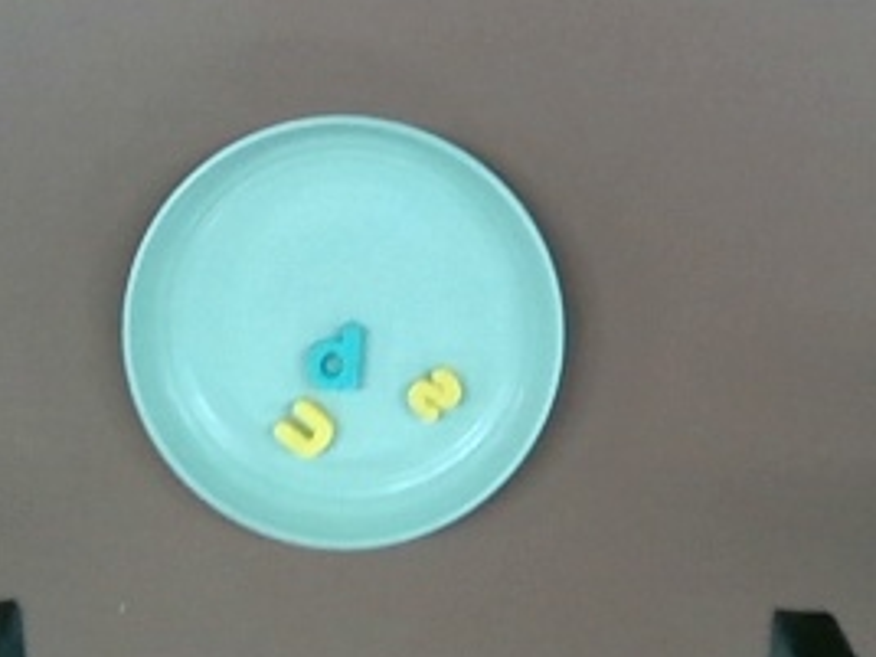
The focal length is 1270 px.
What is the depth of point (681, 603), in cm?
60.7
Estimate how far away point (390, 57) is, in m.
0.58
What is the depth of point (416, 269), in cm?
58.5
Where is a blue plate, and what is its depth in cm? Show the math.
Pixel: (312, 230)
Opposite edges: (125, 333), (563, 333)
Span in the image = 563 - 125 = 438 px
Actual span ≈ 19.8 cm
Distance = focal length * actual span / span in the image = 1270 * 19.8 / 438 = 57.4 cm
